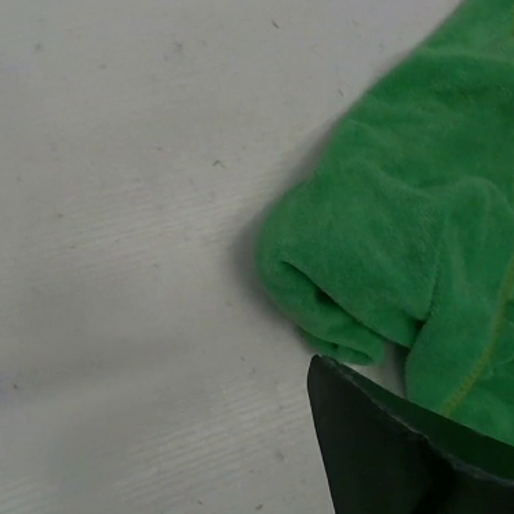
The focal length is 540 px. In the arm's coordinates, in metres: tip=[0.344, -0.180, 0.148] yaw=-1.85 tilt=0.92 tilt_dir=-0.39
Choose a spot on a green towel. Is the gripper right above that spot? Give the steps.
Green towel: pixel (444, 233)
Spot straight below the gripper: (126, 341)
Gap right in the image ≈ 0.152 m
Gap up in the image ≈ 0.054 m
Image right, in the arm's axes = (cos(yaw), sin(yaw)) = (cos(-1.85), sin(-1.85)) = (-0.276, -0.961)
Image up, in the arm's axes = (-sin(yaw), cos(yaw)) = (0.961, -0.276)
Move = gap right × image right + gap up × image up = 0.152 × (-0.276, -0.961) + 0.054 × (0.961, -0.276) = (0.010, -0.161) m
Target = tip + move = (0.344, -0.180) + (0.010, -0.161) = (0.354, -0.341) m
Length of the move = √(0.010² + (-0.161)²) = 0.161 m
Lined up (within 0.02 m)? 0.161 ≥ 0.02, so no
